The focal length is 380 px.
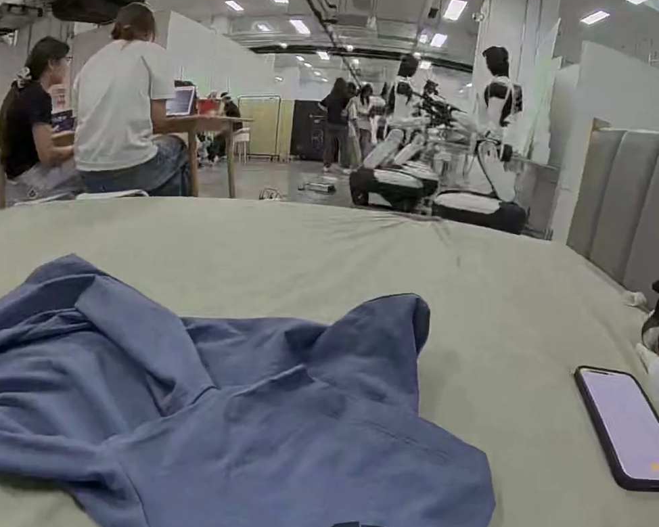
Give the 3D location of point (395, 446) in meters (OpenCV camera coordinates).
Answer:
(0.040, 0.110, 0.212)

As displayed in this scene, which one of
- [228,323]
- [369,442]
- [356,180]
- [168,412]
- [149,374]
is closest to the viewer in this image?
[369,442]

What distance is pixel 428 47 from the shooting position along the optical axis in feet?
21.326

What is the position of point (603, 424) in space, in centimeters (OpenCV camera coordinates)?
(23.3, 12.5, 25.0)

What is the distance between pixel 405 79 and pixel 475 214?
5.420ft

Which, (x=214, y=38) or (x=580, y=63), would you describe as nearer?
(x=580, y=63)

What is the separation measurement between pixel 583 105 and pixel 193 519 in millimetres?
3186

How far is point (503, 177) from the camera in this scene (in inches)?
106.88

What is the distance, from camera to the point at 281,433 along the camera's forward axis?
219 millimetres

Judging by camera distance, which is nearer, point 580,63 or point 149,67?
point 149,67

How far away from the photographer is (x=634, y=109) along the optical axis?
217.0 cm

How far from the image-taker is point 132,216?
866 mm

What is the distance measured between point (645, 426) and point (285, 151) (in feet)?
24.448

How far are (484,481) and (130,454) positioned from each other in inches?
8.41

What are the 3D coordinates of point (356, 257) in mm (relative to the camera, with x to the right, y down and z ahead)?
(43, -10, 622)

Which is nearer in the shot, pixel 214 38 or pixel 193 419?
pixel 193 419

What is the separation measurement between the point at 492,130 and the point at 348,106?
4084 mm

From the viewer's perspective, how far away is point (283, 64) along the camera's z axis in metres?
7.172

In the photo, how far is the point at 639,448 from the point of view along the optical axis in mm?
219

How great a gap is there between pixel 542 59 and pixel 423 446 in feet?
13.169

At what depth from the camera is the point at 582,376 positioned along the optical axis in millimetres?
316

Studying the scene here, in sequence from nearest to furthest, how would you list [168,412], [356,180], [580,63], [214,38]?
[168,412], [580,63], [356,180], [214,38]

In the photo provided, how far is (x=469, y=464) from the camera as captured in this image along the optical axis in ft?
0.649
